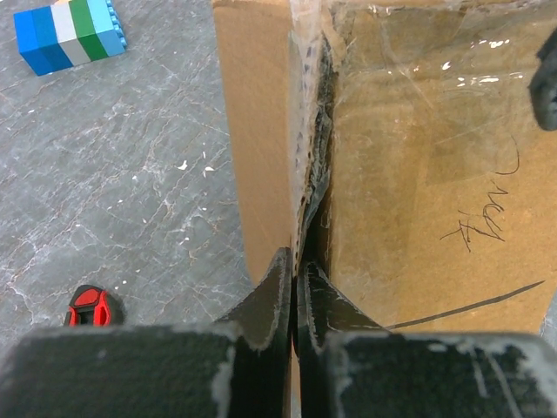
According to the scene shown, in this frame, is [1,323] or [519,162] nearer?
[519,162]

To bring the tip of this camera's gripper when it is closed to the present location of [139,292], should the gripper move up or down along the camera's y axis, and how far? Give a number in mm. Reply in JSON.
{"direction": "down", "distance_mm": 49}

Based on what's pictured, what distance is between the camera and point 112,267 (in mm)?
325

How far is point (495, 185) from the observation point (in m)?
0.115

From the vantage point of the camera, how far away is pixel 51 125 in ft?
1.294

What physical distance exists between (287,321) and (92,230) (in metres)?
0.305

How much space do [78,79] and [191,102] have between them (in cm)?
13.0

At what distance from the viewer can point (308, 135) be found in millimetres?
93

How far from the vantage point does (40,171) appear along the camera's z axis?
1.215 ft

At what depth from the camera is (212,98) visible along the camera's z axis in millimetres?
403

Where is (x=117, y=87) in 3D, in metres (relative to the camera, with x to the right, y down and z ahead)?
(-0.173, -0.131, 0.414)

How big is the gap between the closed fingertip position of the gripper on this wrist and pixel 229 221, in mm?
197

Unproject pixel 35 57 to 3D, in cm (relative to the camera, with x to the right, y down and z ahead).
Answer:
(-25.4, -15.9, 40.7)

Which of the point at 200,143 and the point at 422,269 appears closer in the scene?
the point at 422,269

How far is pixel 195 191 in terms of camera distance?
1.163 feet

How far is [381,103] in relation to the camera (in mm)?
90

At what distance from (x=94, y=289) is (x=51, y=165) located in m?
0.146

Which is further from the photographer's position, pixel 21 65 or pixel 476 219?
pixel 21 65

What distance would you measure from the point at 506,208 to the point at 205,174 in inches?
11.14

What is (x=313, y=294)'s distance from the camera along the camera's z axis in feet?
0.316

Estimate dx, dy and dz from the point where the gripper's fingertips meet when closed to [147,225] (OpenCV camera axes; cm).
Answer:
(-12.3, -0.4, 19.2)

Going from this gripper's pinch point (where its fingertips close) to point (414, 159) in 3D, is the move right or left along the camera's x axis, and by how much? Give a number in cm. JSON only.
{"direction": "right", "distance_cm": 3.0}

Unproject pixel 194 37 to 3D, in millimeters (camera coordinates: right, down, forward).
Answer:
(-98, -200, 445)

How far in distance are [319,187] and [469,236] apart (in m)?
0.060

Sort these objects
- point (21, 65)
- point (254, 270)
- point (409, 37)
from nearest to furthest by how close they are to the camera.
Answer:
point (409, 37) → point (254, 270) → point (21, 65)

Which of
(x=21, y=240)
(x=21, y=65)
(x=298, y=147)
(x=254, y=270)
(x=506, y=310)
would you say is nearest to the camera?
(x=298, y=147)

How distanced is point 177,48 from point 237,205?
0.217 m
